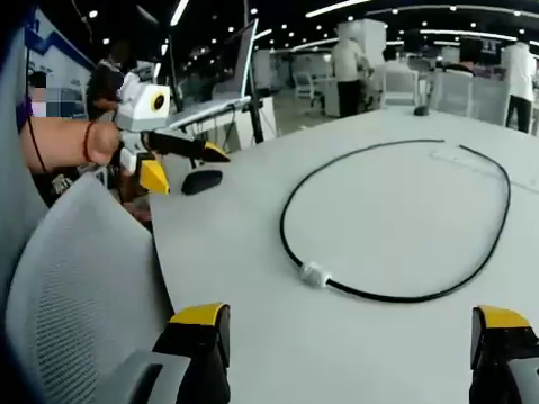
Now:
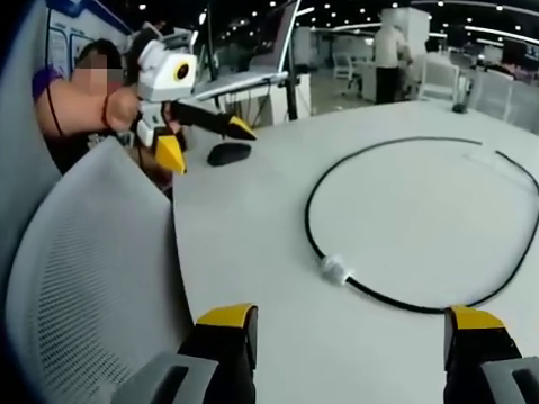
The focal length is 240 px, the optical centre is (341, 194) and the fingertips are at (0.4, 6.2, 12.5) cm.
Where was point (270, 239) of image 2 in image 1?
[249, 254]
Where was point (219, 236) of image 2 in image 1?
[201, 259]
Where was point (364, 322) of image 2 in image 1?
[346, 319]
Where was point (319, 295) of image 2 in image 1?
[300, 299]
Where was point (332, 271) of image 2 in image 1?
[311, 276]
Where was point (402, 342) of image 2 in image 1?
[387, 333]
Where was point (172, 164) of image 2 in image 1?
[156, 186]
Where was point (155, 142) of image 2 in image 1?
[139, 167]
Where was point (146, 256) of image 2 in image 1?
[133, 285]
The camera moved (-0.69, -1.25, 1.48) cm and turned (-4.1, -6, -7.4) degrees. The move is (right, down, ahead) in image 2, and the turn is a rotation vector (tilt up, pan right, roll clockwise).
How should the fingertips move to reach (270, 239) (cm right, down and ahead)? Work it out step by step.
Match in image 1: (249, 254)
Lens distortion: too large to triangulate
Estimated depth ≈ 28.2 cm
Right of the camera ≈ -8.7 cm
Down from the camera ≈ 5.5 cm
Offset = (right, down, depth) - fingertips = (-8.7, 5.5, 28.2) - (0.4, 6.2, 12.5) = (-9.1, -0.7, 15.7) cm
Between the fingers? no
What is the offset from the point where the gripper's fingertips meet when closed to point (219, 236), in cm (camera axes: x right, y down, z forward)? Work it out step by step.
Match in image 1: (201, 259)
Lens distortion: too large to triangulate
Estimated depth ≈ 28.0 cm
Right of the camera ≈ -15.8 cm
Down from the camera ≈ 5.5 cm
Offset = (right, down, depth) - fingertips = (-15.8, 5.5, 28.0) - (0.4, 6.2, 12.5) = (-16.2, -0.7, 15.5) cm
Between the fingers? no
